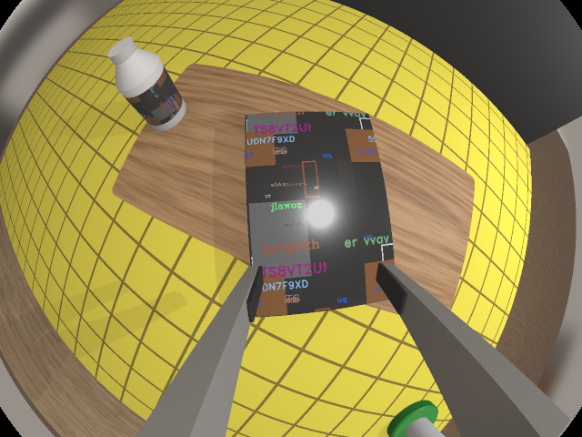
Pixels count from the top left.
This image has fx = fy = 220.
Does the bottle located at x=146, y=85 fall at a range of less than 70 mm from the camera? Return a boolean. false
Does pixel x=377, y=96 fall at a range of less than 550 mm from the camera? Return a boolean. true
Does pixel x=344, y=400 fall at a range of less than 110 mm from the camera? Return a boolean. false
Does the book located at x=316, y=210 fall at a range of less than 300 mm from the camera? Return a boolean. true
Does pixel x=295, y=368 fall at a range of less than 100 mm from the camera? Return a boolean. false
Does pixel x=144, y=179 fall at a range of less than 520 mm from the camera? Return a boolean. true
